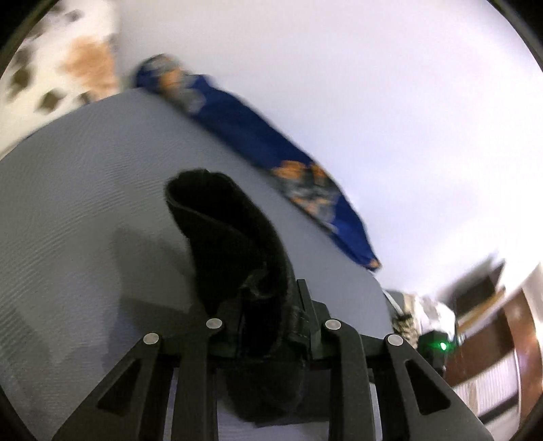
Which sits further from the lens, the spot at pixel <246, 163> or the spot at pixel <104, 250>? spot at pixel <246, 163>
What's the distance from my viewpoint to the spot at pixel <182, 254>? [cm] 24.5
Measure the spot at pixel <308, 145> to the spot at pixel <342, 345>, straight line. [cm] 57.2
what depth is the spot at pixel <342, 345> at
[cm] 6.3
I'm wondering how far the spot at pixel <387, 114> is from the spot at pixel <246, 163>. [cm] 43.6
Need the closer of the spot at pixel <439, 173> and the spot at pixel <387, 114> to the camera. spot at pixel <387, 114>
